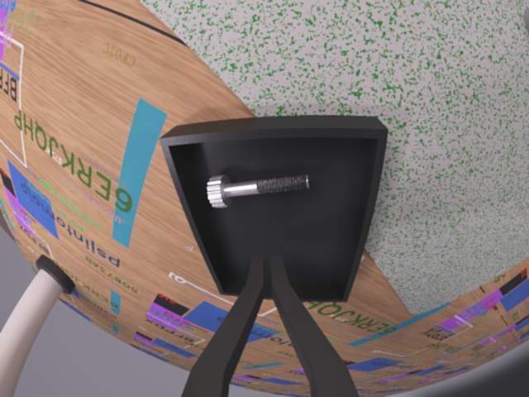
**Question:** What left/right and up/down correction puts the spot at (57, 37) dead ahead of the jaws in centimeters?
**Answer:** left: 12.1 cm, up: 13.1 cm

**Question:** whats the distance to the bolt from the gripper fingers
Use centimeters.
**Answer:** 4.3 cm

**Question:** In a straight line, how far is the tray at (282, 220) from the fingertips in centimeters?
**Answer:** 2.3 cm

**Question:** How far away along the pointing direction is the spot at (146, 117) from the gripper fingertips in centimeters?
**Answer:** 1.6 cm

